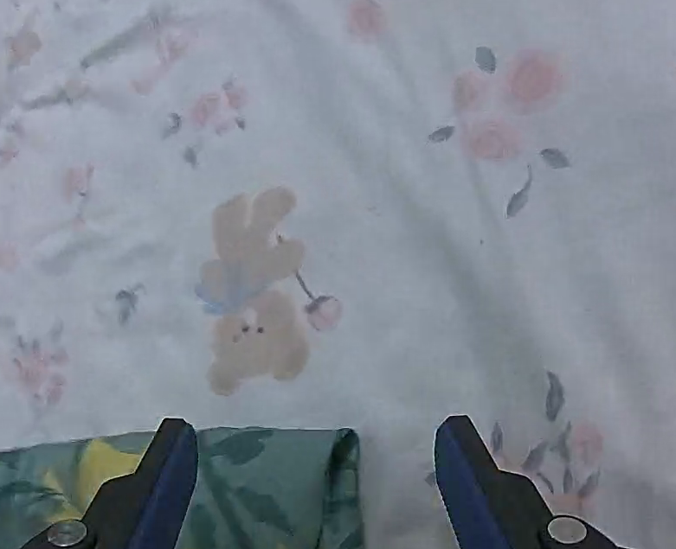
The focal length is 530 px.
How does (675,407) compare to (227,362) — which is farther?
(227,362)

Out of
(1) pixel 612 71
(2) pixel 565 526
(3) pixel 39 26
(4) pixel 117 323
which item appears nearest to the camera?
(2) pixel 565 526

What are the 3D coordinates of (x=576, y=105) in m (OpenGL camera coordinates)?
(0.073, 0.052, -0.146)

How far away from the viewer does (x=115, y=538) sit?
72mm

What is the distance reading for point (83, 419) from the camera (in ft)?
0.753

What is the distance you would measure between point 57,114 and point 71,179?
0.066m

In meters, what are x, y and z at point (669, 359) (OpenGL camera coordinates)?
(0.087, -0.021, -0.119)

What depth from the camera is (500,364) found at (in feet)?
0.480

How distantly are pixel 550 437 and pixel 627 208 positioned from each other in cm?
6.7

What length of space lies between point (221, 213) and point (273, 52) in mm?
77

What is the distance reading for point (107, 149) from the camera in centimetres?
27.0

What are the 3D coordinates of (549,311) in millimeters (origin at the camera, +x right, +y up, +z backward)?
(59, -10, -141)

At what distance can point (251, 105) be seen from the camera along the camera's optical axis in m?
0.221

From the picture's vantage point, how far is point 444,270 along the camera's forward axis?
162 millimetres

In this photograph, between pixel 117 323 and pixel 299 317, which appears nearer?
pixel 299 317

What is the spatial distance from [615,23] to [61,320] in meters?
0.282

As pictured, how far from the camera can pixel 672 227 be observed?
0.125 metres

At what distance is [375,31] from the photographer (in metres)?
0.193

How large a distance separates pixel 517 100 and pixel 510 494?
0.400 feet

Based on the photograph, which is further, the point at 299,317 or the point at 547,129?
the point at 299,317

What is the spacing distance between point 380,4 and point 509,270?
120 millimetres

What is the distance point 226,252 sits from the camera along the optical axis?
0.210m

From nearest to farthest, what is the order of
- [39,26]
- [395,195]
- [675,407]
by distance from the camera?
1. [675,407]
2. [395,195]
3. [39,26]
